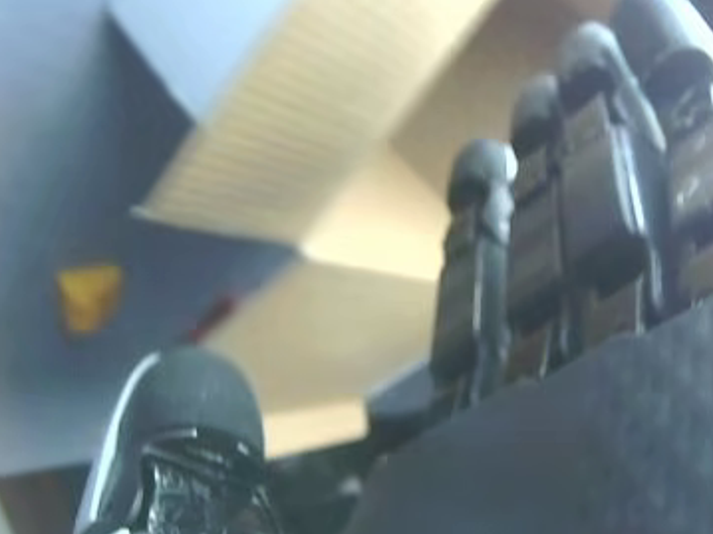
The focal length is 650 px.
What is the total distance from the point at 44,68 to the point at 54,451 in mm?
318

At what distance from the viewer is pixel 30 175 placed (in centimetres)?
35.5

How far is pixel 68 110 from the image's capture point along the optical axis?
0.340 meters

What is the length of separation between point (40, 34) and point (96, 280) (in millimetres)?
153

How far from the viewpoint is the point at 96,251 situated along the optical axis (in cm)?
41.3

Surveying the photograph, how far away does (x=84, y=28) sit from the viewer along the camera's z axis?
1.033 ft

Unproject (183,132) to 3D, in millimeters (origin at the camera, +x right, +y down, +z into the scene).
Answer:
(-91, -73, 382)

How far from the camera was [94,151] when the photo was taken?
36.4 cm

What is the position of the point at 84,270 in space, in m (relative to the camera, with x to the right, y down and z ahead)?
(-0.153, 0.002, 0.417)

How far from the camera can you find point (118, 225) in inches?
16.01

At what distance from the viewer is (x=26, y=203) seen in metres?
0.366

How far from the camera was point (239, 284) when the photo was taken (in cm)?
50.6

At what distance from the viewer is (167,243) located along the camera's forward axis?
437mm

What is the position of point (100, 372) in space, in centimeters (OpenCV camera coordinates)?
(-17.1, 7.2, 49.5)
